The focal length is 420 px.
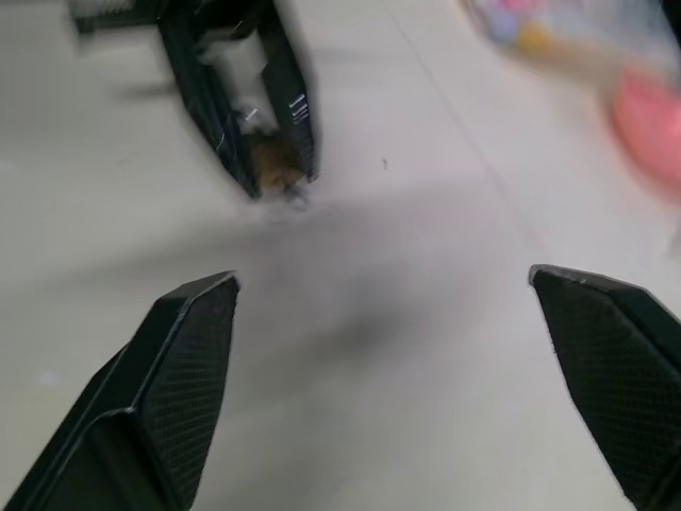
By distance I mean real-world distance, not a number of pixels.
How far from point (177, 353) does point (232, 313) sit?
0.101 feet

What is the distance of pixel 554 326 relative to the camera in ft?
0.30

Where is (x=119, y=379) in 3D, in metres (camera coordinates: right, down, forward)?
(-0.031, 0.018, 0.060)

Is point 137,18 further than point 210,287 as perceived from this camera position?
Yes

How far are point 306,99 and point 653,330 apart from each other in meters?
0.13

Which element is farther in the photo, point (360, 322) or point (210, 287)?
point (360, 322)

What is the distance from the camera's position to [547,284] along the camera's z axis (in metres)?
0.09

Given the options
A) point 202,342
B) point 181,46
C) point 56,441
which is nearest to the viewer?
point 56,441

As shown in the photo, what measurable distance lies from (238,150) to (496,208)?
0.725 ft

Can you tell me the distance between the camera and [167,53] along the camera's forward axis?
0.14 m

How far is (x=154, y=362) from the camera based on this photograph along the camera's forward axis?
6.2 cm

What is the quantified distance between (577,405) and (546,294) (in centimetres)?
2.4

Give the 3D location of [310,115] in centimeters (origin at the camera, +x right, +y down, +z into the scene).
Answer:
(-1.0, -5.4, 16.1)

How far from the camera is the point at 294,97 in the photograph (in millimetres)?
158

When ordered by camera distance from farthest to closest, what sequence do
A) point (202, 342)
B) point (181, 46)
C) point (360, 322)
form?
point (360, 322) > point (181, 46) > point (202, 342)

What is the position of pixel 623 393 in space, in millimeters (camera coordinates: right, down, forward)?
(48, 23, 69)

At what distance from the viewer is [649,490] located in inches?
2.53

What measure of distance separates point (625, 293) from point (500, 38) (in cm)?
40.4

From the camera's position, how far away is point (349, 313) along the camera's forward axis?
210 mm

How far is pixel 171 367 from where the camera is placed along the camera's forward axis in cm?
6.5

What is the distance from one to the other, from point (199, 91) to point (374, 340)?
13.6 cm

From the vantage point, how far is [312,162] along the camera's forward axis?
165 millimetres

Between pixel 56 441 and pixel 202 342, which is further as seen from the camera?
pixel 202 342
